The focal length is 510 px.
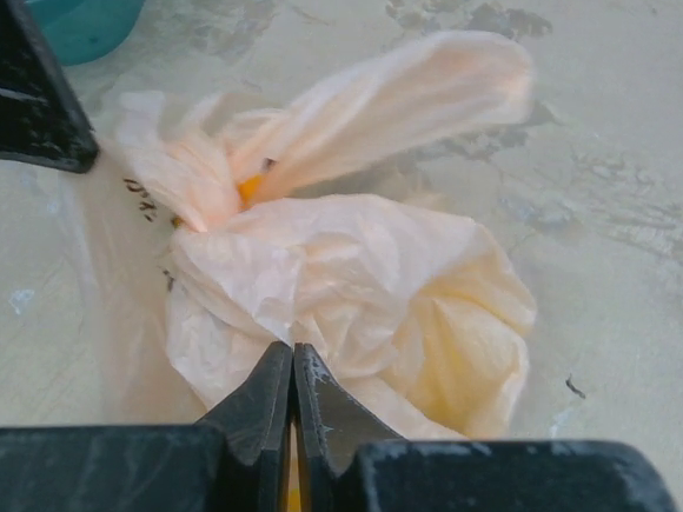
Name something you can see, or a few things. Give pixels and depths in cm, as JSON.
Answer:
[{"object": "fake fruits", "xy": [251, 190], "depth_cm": 19.8}]

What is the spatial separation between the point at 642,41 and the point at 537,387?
0.279m

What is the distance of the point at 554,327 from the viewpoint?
12.30 inches

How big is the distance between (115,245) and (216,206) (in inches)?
1.96

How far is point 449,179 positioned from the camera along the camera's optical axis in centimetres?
35.2

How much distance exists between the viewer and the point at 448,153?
36.0 centimetres

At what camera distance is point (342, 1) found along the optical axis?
16.36 inches

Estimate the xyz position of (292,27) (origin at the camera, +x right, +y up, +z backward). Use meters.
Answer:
(-0.039, 0.180, -0.405)

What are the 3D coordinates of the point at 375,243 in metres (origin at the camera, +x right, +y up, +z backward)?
(0.011, 0.005, -0.184)

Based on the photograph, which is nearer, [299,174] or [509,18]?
[299,174]

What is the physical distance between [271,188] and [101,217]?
68mm

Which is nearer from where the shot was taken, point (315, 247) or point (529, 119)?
point (315, 247)

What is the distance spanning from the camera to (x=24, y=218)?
33.7 cm

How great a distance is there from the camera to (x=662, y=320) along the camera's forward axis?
0.315 m

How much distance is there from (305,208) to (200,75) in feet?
0.827

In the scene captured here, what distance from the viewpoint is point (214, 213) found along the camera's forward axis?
0.181 meters

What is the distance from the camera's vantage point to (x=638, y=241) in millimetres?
335

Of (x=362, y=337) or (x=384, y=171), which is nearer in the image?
(x=362, y=337)
